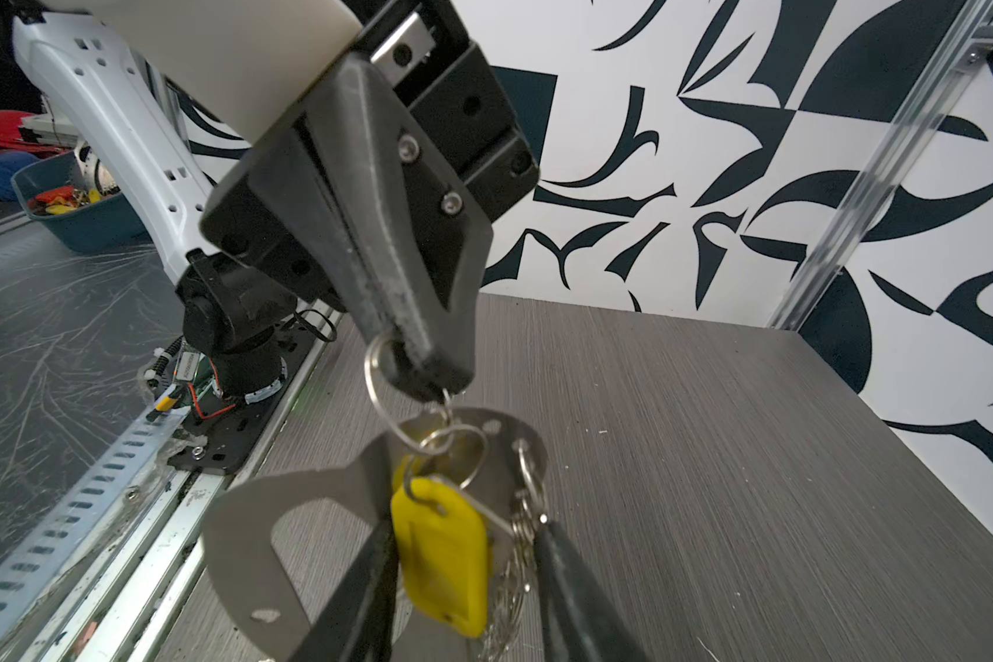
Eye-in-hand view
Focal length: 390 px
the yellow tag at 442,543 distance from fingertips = 1.4 centimetres
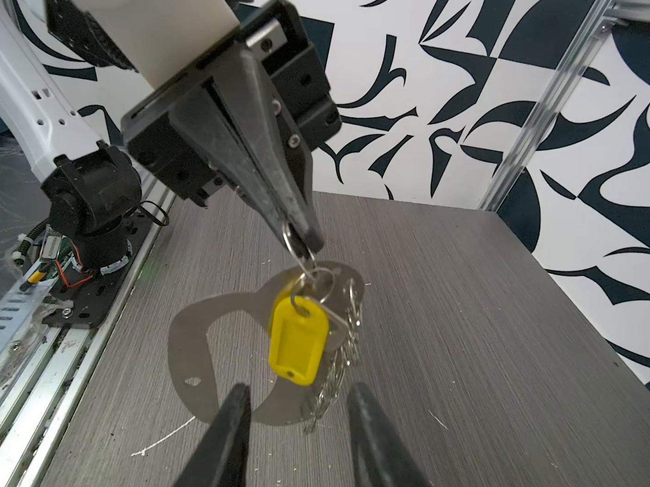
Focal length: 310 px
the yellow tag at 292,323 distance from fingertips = 2.0 centimetres
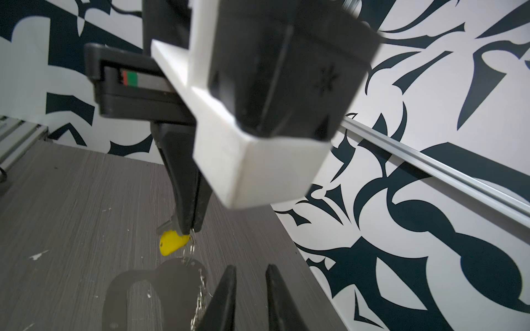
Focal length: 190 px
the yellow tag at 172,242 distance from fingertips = 9.1 centimetres
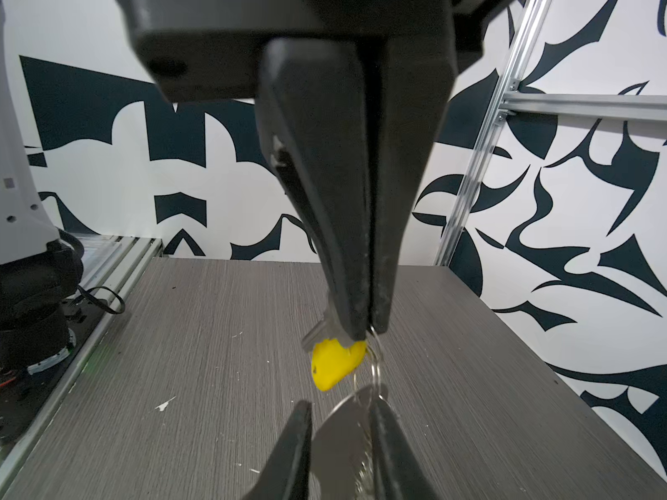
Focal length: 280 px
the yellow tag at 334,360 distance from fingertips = 2.4 centimetres
